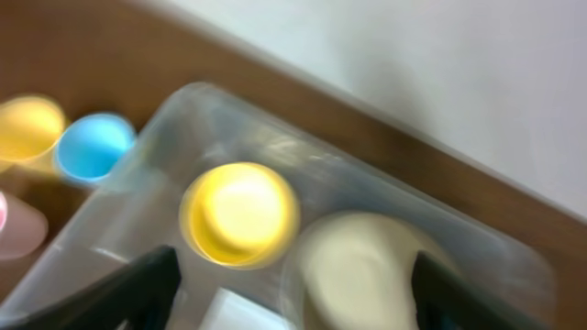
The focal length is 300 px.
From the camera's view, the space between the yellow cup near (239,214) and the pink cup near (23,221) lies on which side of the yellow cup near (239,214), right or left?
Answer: Left.
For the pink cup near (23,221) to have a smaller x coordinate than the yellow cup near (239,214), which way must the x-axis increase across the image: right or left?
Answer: Right.
